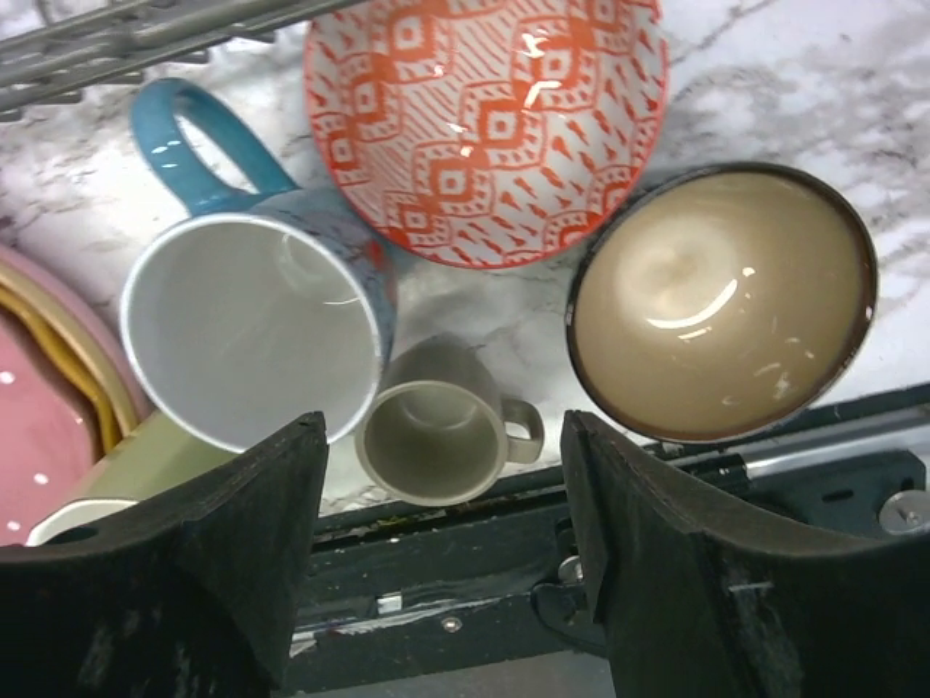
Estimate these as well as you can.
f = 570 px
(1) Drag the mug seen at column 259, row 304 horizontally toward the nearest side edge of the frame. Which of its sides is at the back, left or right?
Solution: right
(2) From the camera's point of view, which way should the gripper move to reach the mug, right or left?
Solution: left
